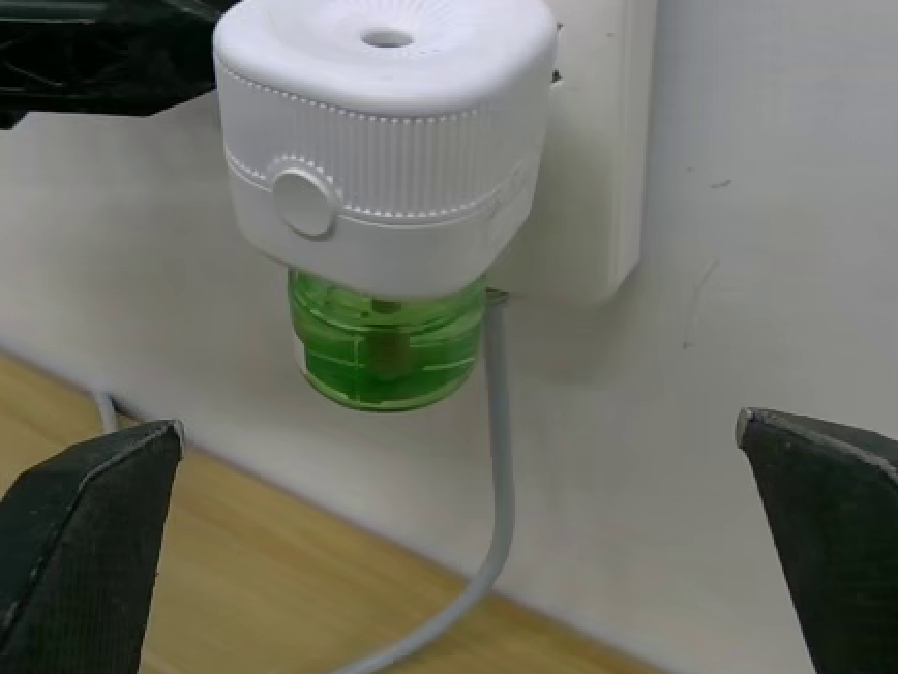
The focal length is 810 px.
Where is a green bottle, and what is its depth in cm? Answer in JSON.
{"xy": [387, 338], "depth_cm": 16.4}
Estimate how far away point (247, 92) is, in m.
0.126
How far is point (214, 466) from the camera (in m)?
0.385
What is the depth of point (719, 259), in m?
0.196
